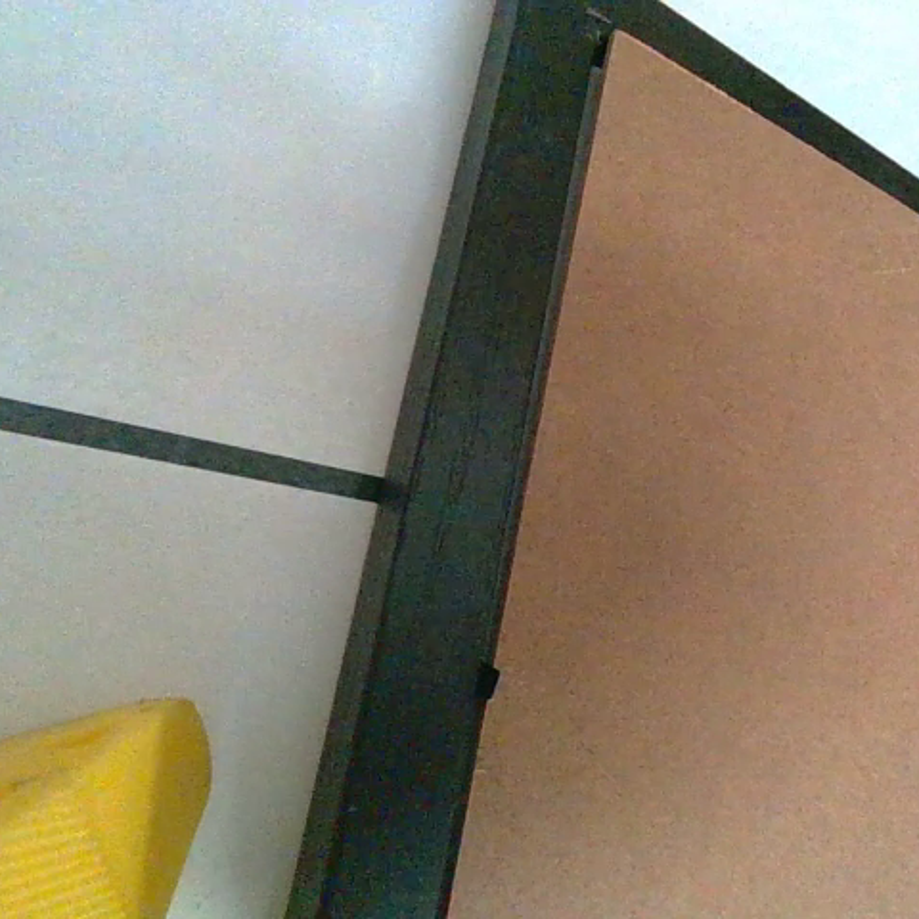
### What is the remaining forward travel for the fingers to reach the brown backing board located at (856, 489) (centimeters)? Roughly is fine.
Approx. 7 centimetres

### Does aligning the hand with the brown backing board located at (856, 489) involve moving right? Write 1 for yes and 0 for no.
1

